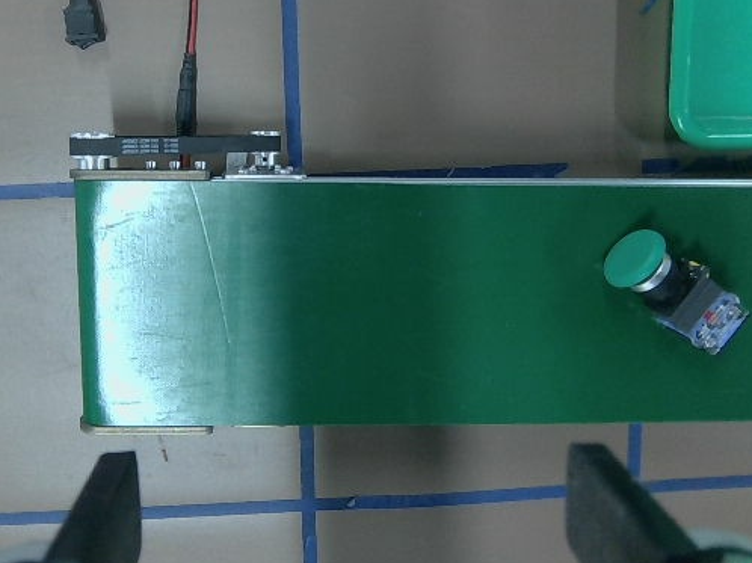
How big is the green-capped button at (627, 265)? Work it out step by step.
Real size ≈ 3.9 cm
Edge pixels: (610, 283), (659, 234)
Apparent size = sqrt((659 - 610)^2 + (283 - 234)^2) = 69 px
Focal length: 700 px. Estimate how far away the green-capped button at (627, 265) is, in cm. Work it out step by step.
Depth = focal length * real size / apparent size = 700 * 3.9 / 69 = 39.6 cm
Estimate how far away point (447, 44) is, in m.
0.468
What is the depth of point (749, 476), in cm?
52.2
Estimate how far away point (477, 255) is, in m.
0.414
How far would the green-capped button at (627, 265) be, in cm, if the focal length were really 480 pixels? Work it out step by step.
Depth = focal length * real size / apparent size = 480 * 3.9 / 69 = 27.1 cm
